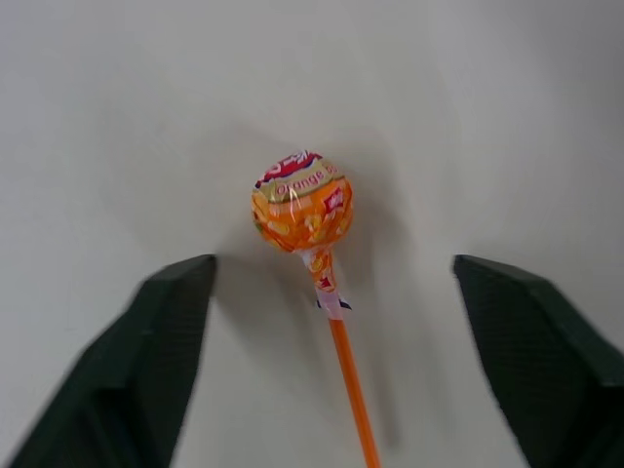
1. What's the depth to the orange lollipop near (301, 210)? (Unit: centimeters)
8.9cm
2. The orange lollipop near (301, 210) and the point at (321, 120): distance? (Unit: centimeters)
3.1cm
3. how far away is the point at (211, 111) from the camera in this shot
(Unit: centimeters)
10.4cm
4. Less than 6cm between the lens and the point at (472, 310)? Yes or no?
no
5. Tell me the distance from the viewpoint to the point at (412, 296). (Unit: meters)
0.112m
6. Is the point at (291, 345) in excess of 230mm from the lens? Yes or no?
no
